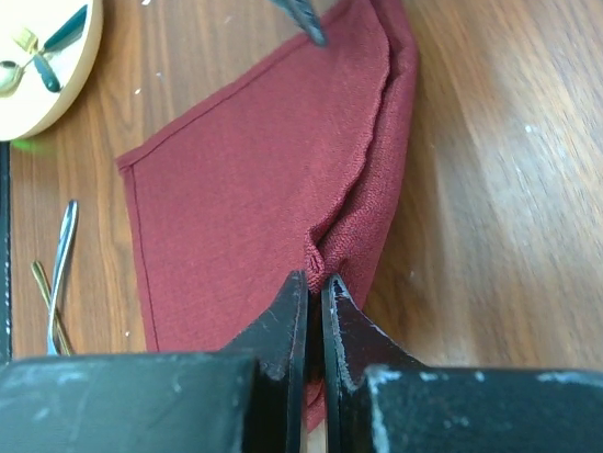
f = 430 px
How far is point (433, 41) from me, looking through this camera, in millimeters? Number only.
248

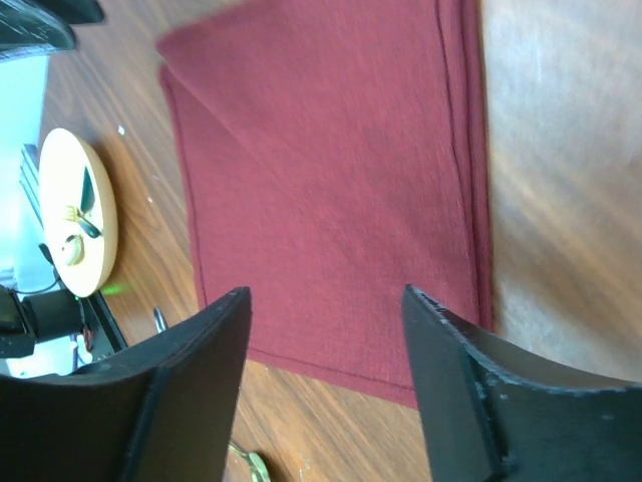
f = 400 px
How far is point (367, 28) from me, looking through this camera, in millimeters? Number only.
213

